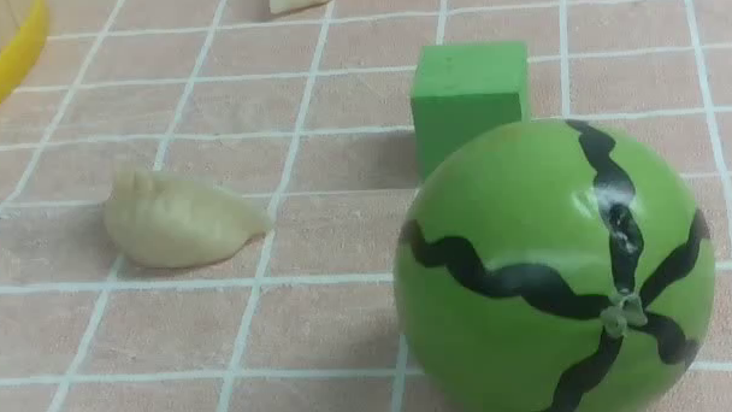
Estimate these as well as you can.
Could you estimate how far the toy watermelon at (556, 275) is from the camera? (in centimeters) 22.8
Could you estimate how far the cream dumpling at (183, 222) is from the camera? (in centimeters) 34.6
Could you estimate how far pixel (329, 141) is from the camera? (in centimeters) 39.8
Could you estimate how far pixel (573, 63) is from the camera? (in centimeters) 41.7
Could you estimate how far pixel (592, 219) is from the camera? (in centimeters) 23.1
